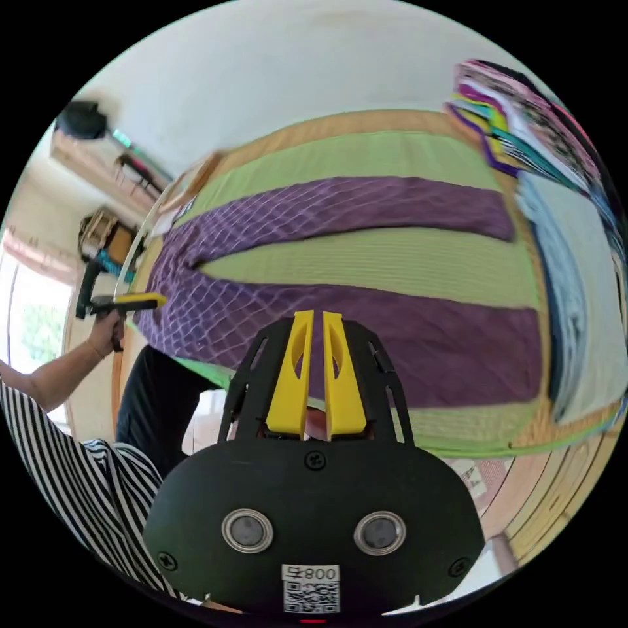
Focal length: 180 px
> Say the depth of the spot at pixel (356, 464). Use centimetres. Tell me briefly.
From where the picture was taken, the spot at pixel (356, 464) is about 4.3 cm away.
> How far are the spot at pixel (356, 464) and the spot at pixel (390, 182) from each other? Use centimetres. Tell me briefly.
distance from the spot at pixel (356, 464) to the spot at pixel (390, 182) is roughly 33.3 cm
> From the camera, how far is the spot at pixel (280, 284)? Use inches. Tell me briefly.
The spot at pixel (280, 284) appears at a camera distance of 9.6 in.
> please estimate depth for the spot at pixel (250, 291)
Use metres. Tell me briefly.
The estimated depth of the spot at pixel (250, 291) from the camera is 0.256 m.
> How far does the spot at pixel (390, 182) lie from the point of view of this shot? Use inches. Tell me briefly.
The z-distance from the camera to the spot at pixel (390, 182) is 8.8 in.
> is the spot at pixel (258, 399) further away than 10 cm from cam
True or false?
false
